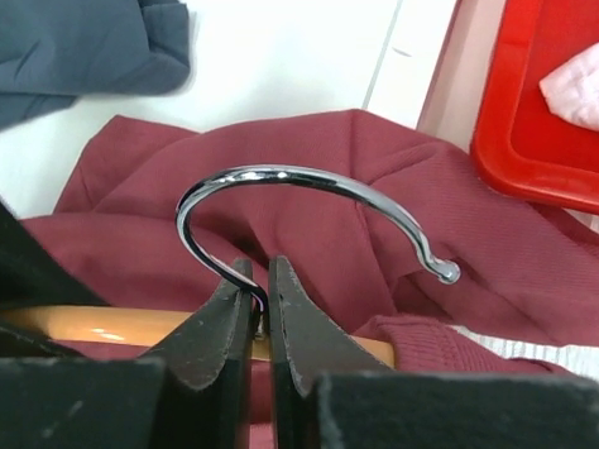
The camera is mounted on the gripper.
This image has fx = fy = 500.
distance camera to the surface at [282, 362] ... 0.078 meters.
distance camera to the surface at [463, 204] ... 0.224 meters.
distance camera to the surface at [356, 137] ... 0.253 meters.
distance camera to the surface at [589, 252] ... 0.230 meters.
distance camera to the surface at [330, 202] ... 0.240 meters.
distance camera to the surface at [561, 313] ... 0.233 meters.
